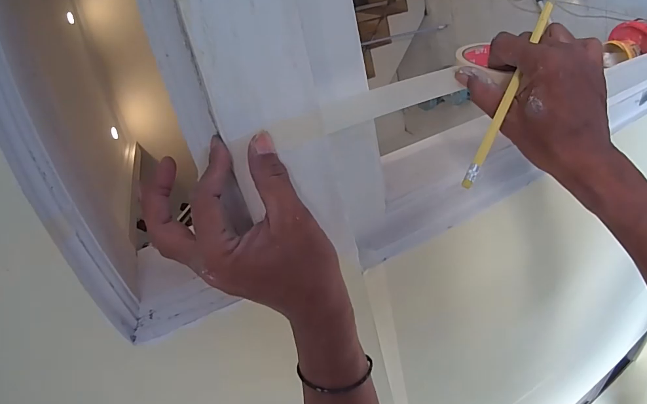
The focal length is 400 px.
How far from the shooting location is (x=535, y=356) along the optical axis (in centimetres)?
69.9

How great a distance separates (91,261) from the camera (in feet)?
0.90

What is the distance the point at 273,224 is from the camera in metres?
0.26

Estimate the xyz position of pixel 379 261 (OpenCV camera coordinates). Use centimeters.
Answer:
(5.3, 5.6, 37.8)

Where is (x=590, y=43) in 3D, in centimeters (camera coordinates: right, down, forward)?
(21.7, -13.3, 26.0)

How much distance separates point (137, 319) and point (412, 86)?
305 mm

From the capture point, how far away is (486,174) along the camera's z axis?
40.8cm

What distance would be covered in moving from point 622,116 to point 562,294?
1.064 ft

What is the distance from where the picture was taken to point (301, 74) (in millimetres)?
267

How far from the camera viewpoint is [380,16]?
3236 millimetres

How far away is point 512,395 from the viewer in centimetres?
75.7

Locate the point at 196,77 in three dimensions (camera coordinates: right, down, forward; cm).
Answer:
(-8.5, -8.2, 24.9)

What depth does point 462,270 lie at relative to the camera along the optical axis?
0.44 metres

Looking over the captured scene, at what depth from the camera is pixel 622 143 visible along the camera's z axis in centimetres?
48.3
